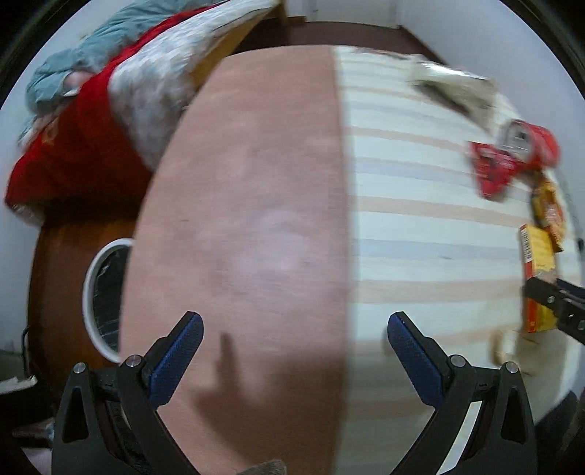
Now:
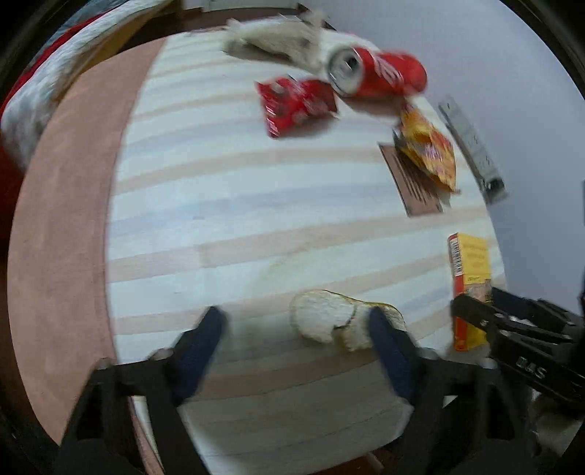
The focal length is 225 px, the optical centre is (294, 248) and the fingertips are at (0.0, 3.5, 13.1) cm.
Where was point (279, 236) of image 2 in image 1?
[493, 284]
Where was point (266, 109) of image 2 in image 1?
[478, 169]
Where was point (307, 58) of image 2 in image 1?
[485, 118]
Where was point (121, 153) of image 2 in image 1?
[351, 166]
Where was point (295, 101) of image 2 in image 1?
[505, 171]
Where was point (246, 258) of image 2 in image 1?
[475, 297]
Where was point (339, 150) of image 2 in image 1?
[517, 217]
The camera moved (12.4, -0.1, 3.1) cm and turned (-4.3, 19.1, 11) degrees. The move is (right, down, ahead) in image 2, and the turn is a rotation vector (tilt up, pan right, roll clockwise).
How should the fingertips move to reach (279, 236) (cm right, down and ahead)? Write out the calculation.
Same point in image 1: (493, 284)
Lens distortion: too large to triangulate
Estimated depth: about 14.5 cm
Right of the camera = (x - centre x) * depth / focal length = (279 - 294) * 14.5 / 225 = -1.0 cm
Down from the camera = (y - centre y) * depth / focal length = (236 - 248) * 14.5 / 225 = -0.8 cm
Offset = (right, down, depth) - fingertips = (-1.0, -0.8, 14.5) - (0.0, 3.5, 13.1) = (-1.0, -4.3, 1.4) cm
Would the fingertips close on that exact spot? no
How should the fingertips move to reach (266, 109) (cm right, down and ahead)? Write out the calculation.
Same point in image 1: (478, 169)
Lens distortion: too large to triangulate
Estimated depth: about 15.4 cm
Right of the camera: about -2.2 cm
Down from the camera: about -11.1 cm
Offset = (right, down, depth) - fingertips = (-2.2, -11.1, 15.4) - (0.0, 3.5, 13.1) = (-2.2, -14.6, 2.3) cm
Would the fingertips close on that exact spot? no
